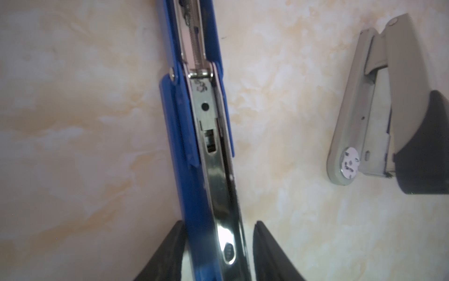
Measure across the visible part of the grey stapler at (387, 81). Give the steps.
Physical size ~ 13.8 cm
Endpoints: (387, 22), (387, 177)
Size in pixels = 177 - 22 = 155 px
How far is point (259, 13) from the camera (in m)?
0.116
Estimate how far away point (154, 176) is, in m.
0.092
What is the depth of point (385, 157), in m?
0.122
